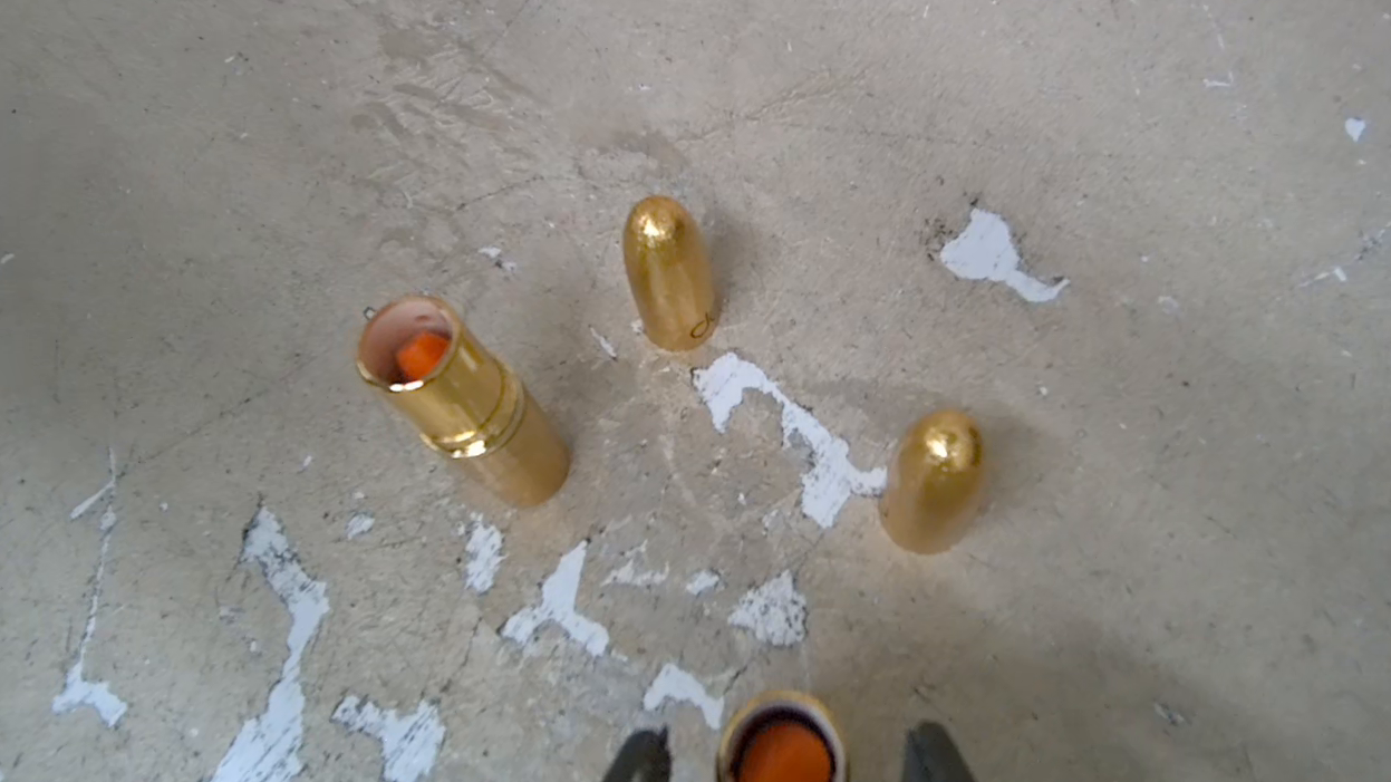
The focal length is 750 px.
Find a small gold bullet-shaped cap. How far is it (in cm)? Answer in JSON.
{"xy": [660, 242], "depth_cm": 15.4}
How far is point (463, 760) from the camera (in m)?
0.145
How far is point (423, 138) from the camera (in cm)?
21.4
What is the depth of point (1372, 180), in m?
0.199
